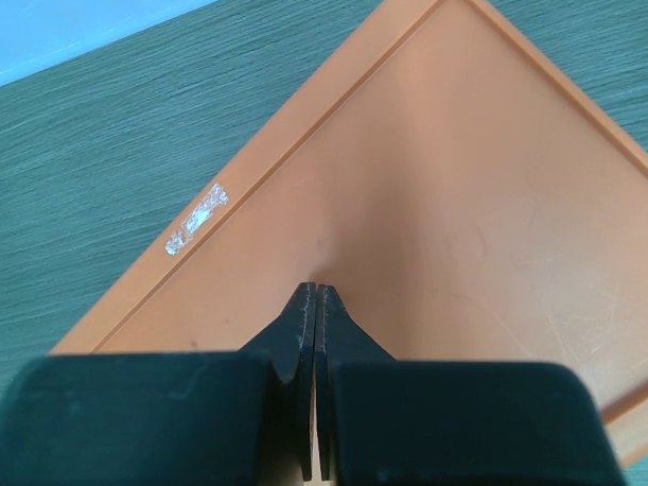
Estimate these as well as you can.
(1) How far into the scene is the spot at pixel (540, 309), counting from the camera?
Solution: 144 mm.
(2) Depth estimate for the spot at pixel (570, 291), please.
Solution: 142 mm.
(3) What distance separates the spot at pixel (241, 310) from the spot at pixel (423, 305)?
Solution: 75 mm.
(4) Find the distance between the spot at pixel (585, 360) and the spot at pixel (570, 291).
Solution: 24 mm.
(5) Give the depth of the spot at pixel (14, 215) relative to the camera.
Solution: 356 mm.
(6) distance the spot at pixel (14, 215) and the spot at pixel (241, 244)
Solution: 294 mm.
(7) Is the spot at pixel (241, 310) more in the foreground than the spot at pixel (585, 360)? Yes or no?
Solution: No.
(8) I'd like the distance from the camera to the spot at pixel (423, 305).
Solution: 155 mm.
